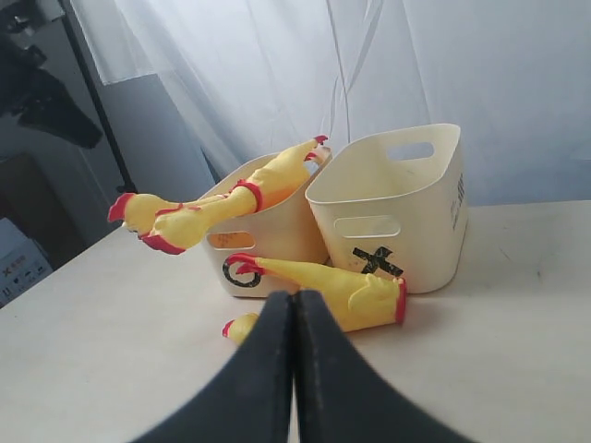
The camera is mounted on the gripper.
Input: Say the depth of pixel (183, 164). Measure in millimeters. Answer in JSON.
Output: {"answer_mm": 1366}
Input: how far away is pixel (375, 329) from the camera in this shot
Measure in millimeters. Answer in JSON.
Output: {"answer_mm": 529}
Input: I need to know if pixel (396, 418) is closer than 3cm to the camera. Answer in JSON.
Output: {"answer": false}
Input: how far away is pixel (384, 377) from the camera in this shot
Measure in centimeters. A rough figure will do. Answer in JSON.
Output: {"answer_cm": 46}
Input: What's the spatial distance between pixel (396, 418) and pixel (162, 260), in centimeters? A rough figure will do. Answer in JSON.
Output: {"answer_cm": 88}
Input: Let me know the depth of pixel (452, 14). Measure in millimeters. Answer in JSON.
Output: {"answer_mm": 721}
